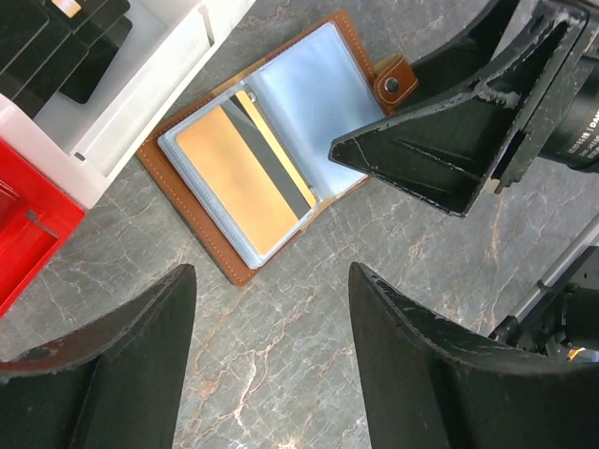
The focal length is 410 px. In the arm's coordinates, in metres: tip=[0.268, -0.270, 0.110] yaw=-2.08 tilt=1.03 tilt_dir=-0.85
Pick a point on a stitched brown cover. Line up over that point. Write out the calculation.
Stitched brown cover: at (155, 163)
Spot straight below the gripper: (187, 262)
Gap right in the picture ~ -0.019 m
Gap up in the picture ~ 0.055 m
Picture right, in the arm's axes = (cos(yaw), sin(yaw)) = (cos(-2.08), sin(-2.08)) = (-0.487, -0.873)
Picture up, in the arm's axes = (-sin(yaw), cos(yaw)) = (0.873, -0.487)
Move = gap right * picture right + gap up * picture up = -0.019 * (-0.487, -0.873) + 0.055 * (0.873, -0.487) = (0.057, -0.010) m
Target = tip + move = (0.268, -0.270) + (0.057, -0.010) = (0.325, -0.280) m
Length of the move = sqrt(0.057**2 + (-0.010)**2) = 0.058 m
Lined up before the move (within 0.02 m)? 0.058 >= 0.02, so no
